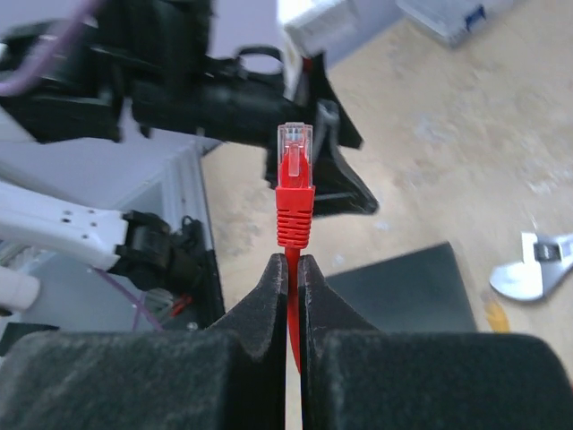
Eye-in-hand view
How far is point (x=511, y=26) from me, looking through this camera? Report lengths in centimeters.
51.0 centimeters from the camera.

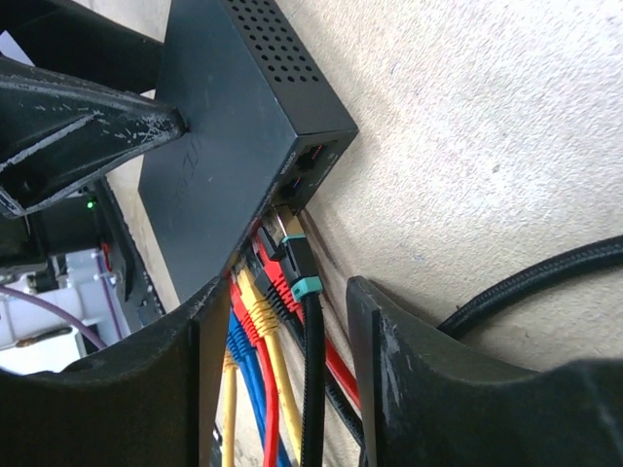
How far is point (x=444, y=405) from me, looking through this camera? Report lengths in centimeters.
5.6 centimeters from the camera.

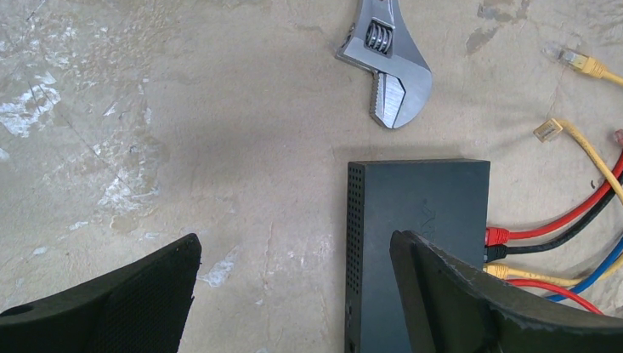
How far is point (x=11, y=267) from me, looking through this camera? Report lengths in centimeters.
19.6 centimeters from the camera.

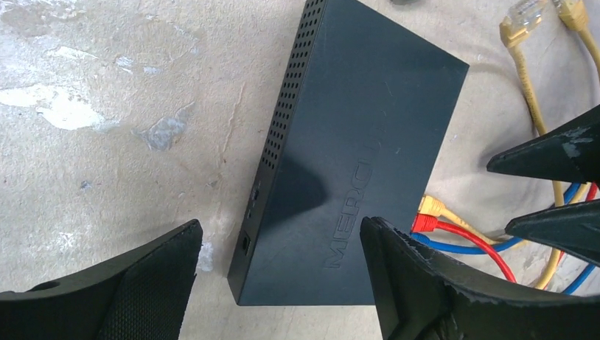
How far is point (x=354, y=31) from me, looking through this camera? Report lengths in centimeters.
14.8 centimeters from the camera.

